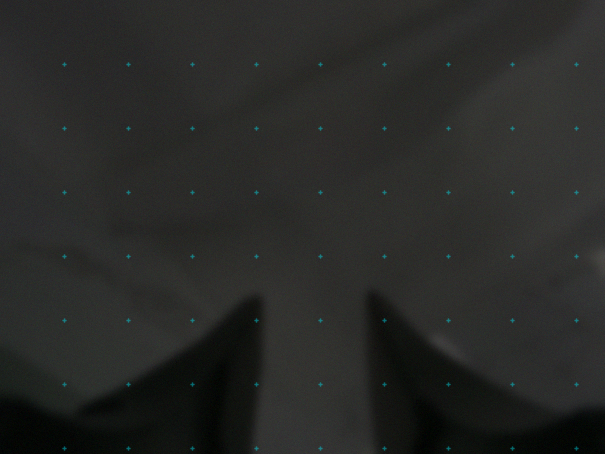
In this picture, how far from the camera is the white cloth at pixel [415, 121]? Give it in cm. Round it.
17 cm.

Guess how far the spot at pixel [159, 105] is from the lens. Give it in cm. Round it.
16 cm.

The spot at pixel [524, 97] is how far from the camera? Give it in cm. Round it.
17 cm.

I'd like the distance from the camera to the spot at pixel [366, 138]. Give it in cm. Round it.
17 cm.

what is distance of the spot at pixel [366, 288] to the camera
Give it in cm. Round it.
20 cm.

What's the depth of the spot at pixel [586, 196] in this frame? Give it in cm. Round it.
19 cm.

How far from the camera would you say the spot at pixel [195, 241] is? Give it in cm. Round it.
18 cm.

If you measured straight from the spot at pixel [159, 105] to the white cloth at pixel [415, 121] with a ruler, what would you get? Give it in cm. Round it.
8 cm.

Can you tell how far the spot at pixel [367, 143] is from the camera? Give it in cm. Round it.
17 cm.

